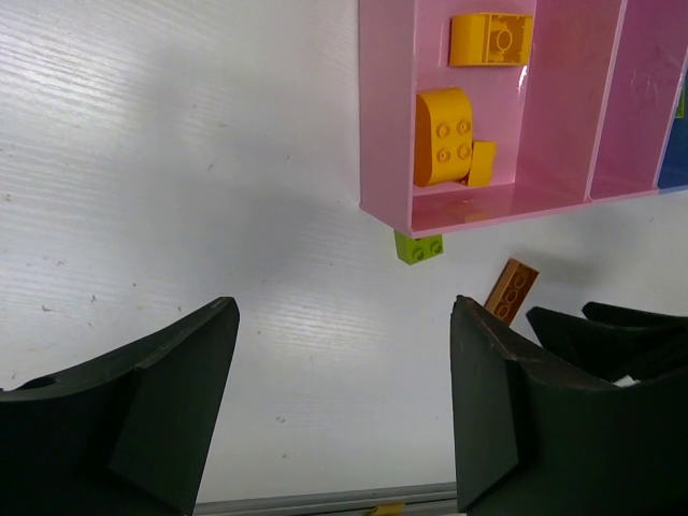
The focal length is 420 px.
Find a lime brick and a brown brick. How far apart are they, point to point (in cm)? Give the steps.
Lime brick: pixel (418, 247), depth ≈ 32.2 cm
Brown brick: pixel (511, 287), depth ≈ 39.4 cm
Offset across the image ≈ 10.6 cm
Depth offset = 39.4 − 32.2 = 7.2 cm
Total distance = √(offset across the image² + depth offset²) = √(10.6² + 7.2²) = 12.8 cm
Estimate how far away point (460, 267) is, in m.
0.37
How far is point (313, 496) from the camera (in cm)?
39.3
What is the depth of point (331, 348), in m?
0.34
